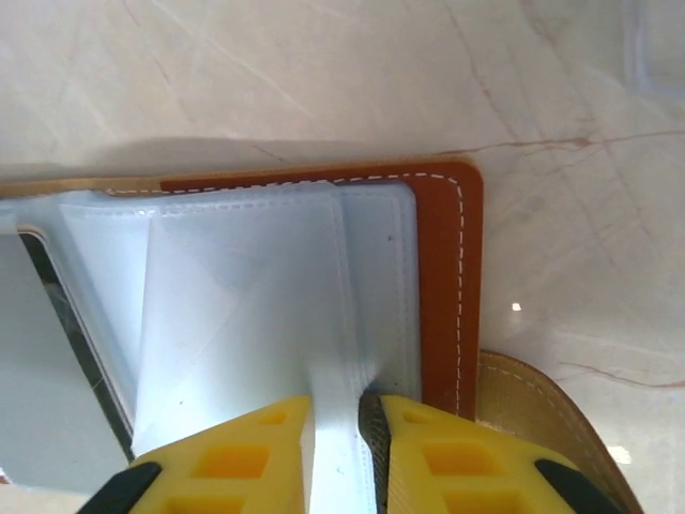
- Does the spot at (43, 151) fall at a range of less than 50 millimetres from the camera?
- Nope
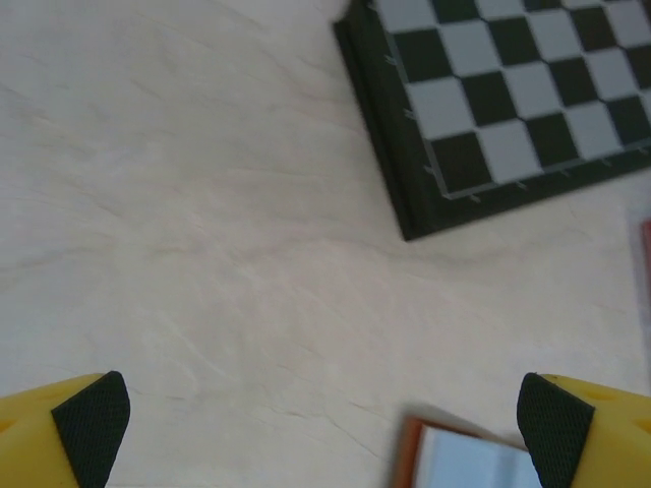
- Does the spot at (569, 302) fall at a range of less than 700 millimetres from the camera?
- Yep
